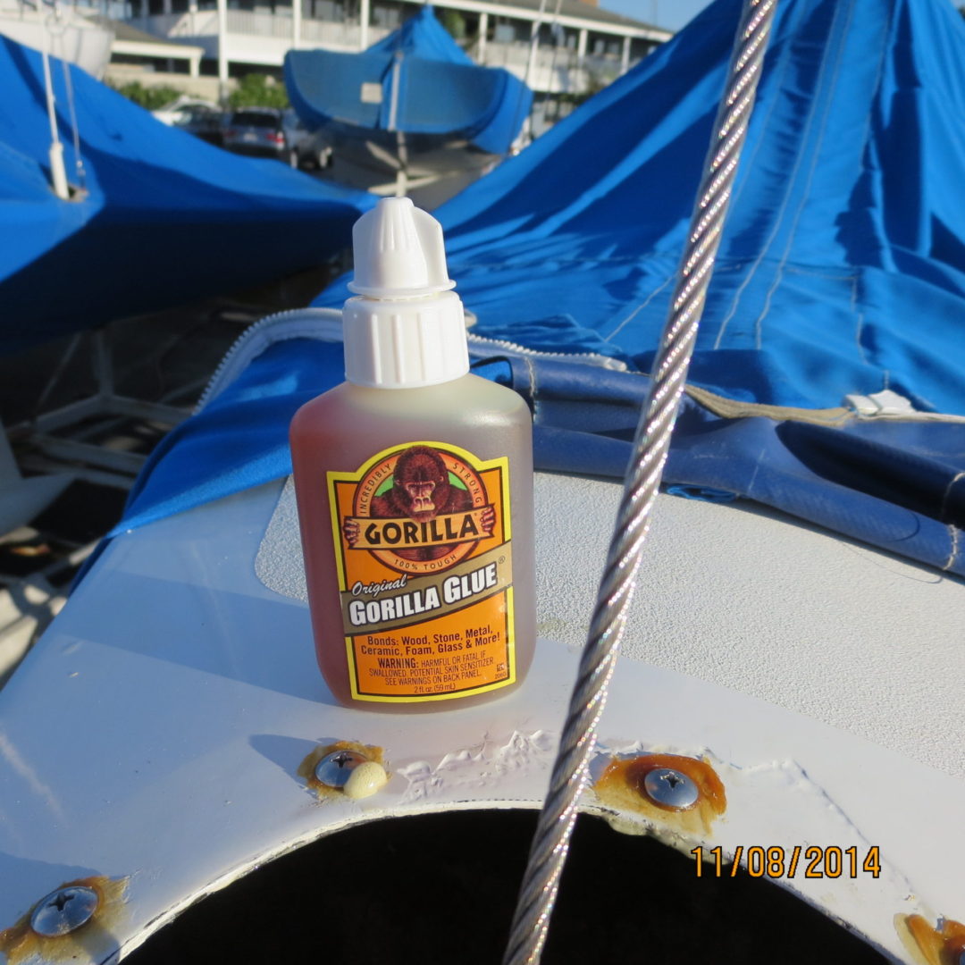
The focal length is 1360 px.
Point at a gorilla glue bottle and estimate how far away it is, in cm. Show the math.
Location: (414, 491)
Edge pixels: (395, 197), (430, 708)
Span in the image = sqrt((430 - 395)^2 + (708 - 197)^2) = 512 px
Real span: about 11.9 cm
Distance from the camera = focal length * real span / span in the image = 1360 * 11.9 / 512 = 31.6 cm
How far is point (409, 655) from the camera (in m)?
0.329
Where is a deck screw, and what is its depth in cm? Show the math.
Location: (63, 911)
Edge pixels: (31, 927), (96, 893)
Span in the image = sqrt((96 - 31)^2 + (927 - 893)^2) = 73 px
Real span: about 1.6 cm
Distance from the camera = focal length * real span / span in the image = 1360 * 1.6 / 73 = 29.8 cm
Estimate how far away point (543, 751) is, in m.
0.331
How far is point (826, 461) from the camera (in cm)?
46.1
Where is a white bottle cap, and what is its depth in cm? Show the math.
Location: (402, 302)
Edge pixels: (393, 197), (410, 387)
Span in the image = sqrt((410 - 393)^2 + (387 - 197)^2) = 191 px
Real span: about 4.3 cm
Distance from the camera = focal length * real span / span in the image = 1360 * 4.3 / 191 = 30.6 cm
